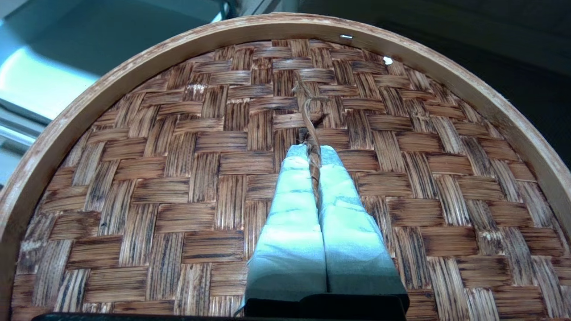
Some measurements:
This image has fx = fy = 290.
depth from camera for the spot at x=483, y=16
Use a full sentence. Along the camera's viewing axis, the spot at x=483, y=16 is 58.8 cm out.
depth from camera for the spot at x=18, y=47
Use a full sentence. Along the camera's viewing axis, the spot at x=18, y=47 is 55.6 cm out.
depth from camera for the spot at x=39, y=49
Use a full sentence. Along the camera's viewing axis, the spot at x=39, y=49 is 56.9 cm out.
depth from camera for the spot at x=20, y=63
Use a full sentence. Along the camera's viewing axis, the spot at x=20, y=63 is 55.1 cm out.
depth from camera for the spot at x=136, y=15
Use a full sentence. Along the camera's viewing axis, the spot at x=136, y=15 is 61.6 cm out.
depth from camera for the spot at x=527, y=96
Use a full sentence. Along the camera's viewing axis, the spot at x=527, y=96 is 50.4 cm out.
